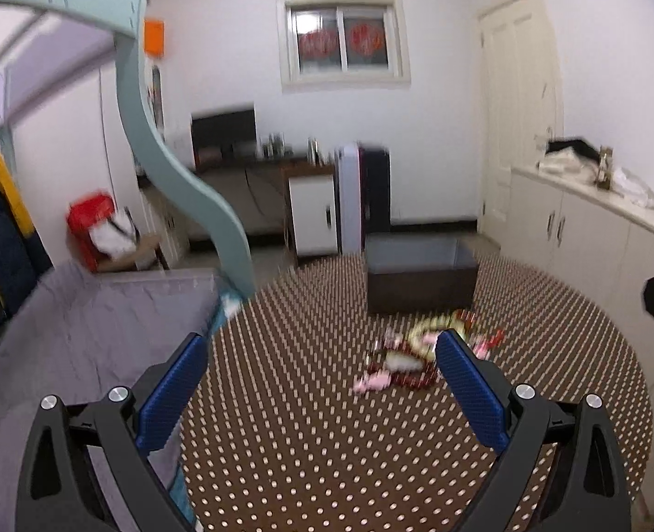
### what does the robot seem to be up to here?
it looks like the gripper is about to pick up the beaded jewellery by the box, maybe to put it inside.

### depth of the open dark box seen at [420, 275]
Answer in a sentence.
The open dark box seen at [420, 275] lies at roughly 1.1 feet from the camera.

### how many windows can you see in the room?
there's one window, up high on the back wall.

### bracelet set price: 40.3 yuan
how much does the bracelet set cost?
40.3 yuan

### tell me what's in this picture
a gripper with blue pads reaches over a round polka-dot table holding a dark open box and some beaded bracelets, in a room with a bed, a desk and white cabinets.

